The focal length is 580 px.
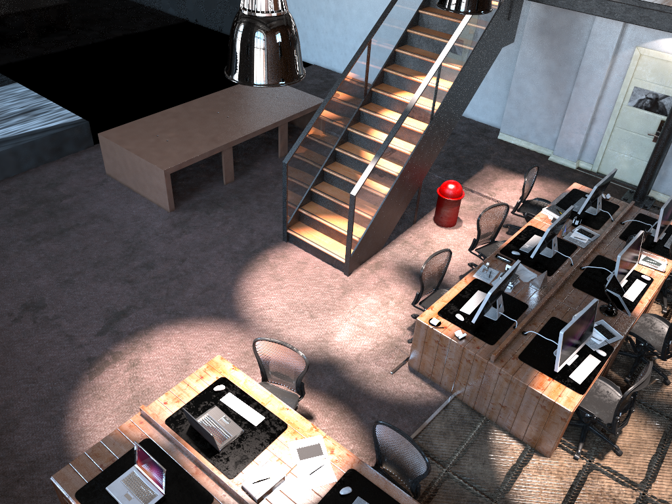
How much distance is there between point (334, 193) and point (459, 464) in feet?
13.3

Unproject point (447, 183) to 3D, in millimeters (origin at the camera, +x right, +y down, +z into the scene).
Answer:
(1650, -1011, 8582)

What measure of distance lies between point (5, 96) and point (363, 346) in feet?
27.8

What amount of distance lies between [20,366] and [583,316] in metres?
5.89

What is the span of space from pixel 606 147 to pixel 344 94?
17.0 ft

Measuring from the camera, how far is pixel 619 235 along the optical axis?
763 cm

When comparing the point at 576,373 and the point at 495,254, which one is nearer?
the point at 576,373

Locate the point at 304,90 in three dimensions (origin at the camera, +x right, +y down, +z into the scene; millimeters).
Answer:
(-690, -3579, 12877)

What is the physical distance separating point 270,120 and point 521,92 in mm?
4698

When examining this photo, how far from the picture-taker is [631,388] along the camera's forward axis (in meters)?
5.17

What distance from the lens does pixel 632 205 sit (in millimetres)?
8163

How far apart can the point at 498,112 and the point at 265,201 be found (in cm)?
540

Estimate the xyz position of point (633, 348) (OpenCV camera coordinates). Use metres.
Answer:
(3.54, 1.15, 6.92)

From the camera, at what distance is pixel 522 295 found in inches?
259

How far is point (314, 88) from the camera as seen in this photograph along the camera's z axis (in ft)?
42.7

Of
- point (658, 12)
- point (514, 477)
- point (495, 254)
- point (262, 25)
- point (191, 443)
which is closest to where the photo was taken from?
point (262, 25)

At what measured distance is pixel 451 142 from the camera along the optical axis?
1119 centimetres

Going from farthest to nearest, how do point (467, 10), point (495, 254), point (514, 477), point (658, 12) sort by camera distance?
point (658, 12) → point (495, 254) → point (514, 477) → point (467, 10)

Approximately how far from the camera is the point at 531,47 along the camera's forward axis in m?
10.3

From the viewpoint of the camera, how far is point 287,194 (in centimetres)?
789

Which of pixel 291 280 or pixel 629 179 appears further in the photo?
pixel 629 179

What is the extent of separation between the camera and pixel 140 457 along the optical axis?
450 centimetres

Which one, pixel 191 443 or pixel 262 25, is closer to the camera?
pixel 262 25
